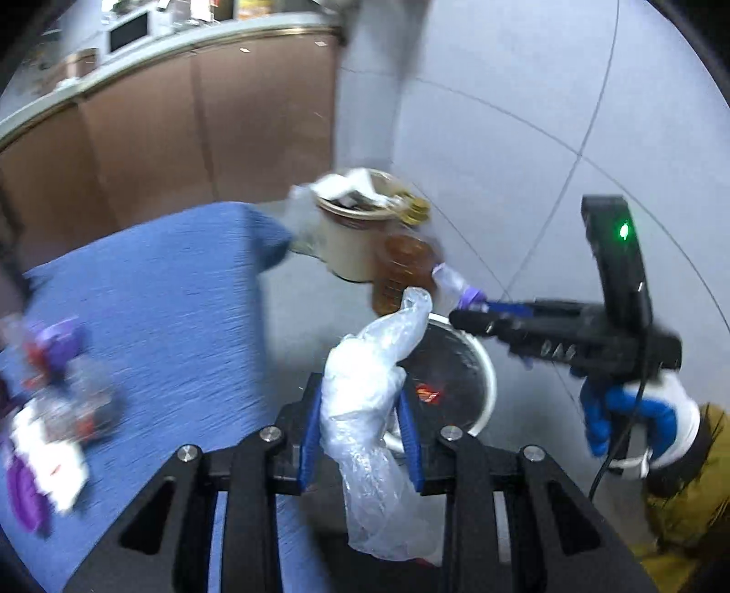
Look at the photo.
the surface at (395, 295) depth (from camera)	69.8 centimeters
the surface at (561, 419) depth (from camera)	37.9 centimeters
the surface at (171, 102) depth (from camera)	52.5 centimeters
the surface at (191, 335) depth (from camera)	19.4 centimeters
